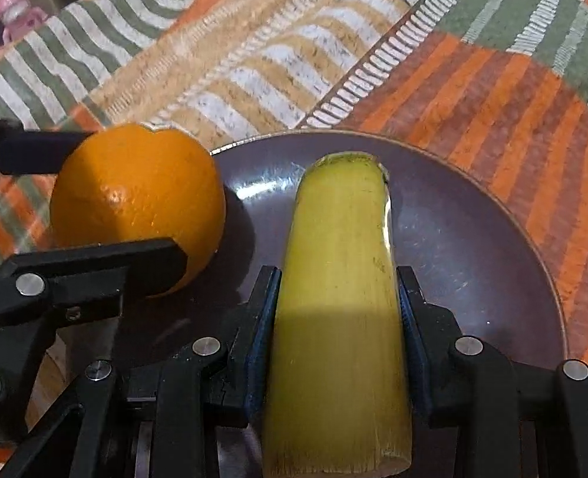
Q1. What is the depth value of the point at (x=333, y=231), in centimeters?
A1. 10.5

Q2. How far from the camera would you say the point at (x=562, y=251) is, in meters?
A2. 0.128

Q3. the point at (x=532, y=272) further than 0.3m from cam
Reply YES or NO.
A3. NO

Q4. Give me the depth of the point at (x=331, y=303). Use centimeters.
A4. 9.0

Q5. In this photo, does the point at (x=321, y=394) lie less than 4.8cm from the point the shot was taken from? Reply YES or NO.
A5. NO

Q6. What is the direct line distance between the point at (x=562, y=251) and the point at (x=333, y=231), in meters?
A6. 0.108

